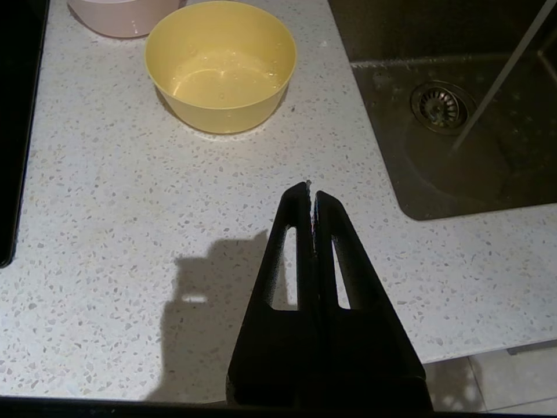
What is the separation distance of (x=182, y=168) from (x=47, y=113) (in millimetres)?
133

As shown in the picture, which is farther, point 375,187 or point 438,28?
point 438,28

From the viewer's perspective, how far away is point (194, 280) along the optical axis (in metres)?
0.278

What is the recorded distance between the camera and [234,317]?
26.6cm

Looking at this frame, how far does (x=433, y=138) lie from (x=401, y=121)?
0.058m

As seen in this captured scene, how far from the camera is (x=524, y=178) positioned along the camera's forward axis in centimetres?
57.5

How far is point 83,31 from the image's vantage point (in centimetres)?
38.3

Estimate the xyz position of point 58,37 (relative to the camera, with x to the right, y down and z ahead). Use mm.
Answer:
(-222, -173, 376)

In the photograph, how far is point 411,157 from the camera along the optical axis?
58.6 cm

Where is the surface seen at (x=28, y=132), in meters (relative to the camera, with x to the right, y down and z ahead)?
(-0.211, -0.064, 0.313)

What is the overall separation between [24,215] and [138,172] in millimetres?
90

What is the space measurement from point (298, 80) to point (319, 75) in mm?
23

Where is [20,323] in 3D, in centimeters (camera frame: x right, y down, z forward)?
(-18.0, 8.0, 25.7)

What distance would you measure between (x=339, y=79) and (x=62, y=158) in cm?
26.2

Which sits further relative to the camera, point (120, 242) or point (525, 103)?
point (525, 103)

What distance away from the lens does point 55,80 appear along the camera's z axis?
0.351 meters

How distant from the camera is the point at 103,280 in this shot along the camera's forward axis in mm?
272

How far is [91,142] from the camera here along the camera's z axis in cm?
31.9

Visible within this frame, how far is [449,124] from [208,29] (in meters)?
0.433

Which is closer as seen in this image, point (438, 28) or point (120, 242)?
point (120, 242)

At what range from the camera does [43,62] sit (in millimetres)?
360
